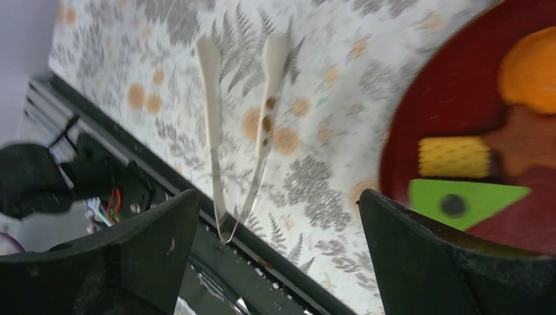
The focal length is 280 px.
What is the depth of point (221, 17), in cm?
33.5
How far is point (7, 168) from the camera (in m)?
0.32
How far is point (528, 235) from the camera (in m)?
0.21
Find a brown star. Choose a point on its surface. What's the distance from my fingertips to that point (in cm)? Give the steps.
Where the fingertips would meet: pixel (279, 195), depth: about 14.9 cm
Brown star: pixel (524, 140), depth: about 19.4 cm
Forward = object depth - fingertip depth = 19.4 - 14.9 = 4.5 cm
Right of the fingertips: about 17.0 cm
Down from the fingertips: about -3.2 cm
Straight-line distance = sqrt(forward^2 + right^2 + down^2) = sqrt(4.5^2 + 17.0^2 + (-3.2)^2) = 17.9 cm
